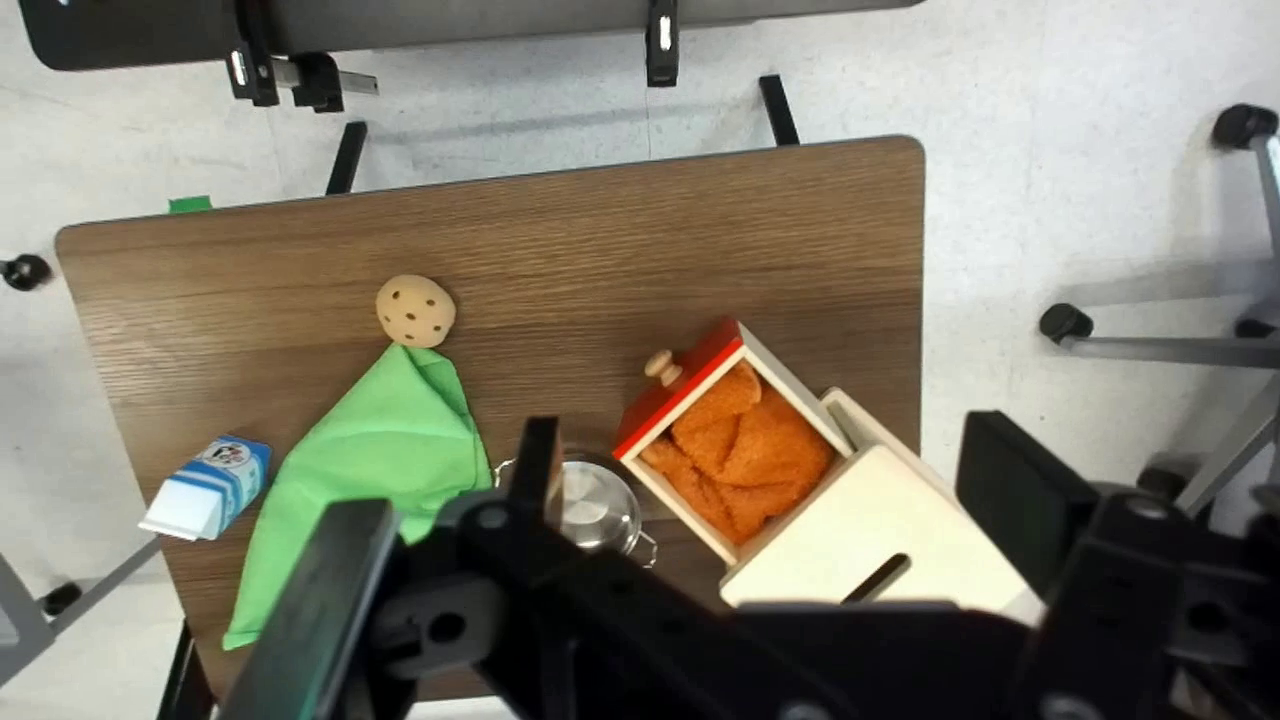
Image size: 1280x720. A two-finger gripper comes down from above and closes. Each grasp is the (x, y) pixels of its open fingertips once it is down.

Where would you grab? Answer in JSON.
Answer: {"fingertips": [[159, 465], [237, 539]]}

